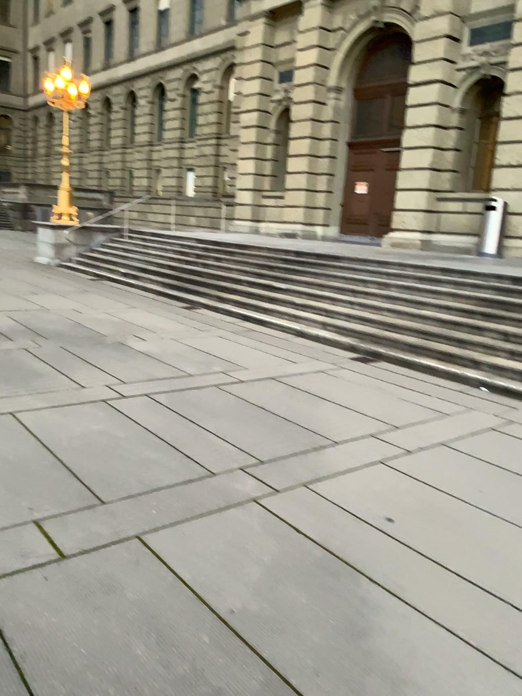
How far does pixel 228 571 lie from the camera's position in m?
2.66

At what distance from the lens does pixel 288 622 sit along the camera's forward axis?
2348 millimetres

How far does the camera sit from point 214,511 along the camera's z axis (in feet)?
10.5

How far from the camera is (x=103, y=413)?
4.61 meters

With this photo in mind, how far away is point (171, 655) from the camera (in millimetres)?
2109

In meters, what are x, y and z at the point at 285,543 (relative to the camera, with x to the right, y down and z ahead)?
(0.13, 1.04, 2.94)

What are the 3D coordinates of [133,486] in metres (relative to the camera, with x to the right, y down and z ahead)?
(-0.75, 0.87, 3.42)

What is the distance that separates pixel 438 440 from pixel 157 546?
107 inches

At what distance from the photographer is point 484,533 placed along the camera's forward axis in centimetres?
325

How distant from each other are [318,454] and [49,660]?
2.47 metres

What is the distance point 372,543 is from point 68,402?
9.29ft

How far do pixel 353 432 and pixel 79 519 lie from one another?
242 centimetres

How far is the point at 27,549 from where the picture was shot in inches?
106

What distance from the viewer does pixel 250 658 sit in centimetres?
213

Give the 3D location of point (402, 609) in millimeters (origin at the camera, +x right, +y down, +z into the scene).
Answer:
(616, 1163, 2498)

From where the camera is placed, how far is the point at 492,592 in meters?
2.69

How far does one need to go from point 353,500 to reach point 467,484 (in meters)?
0.92
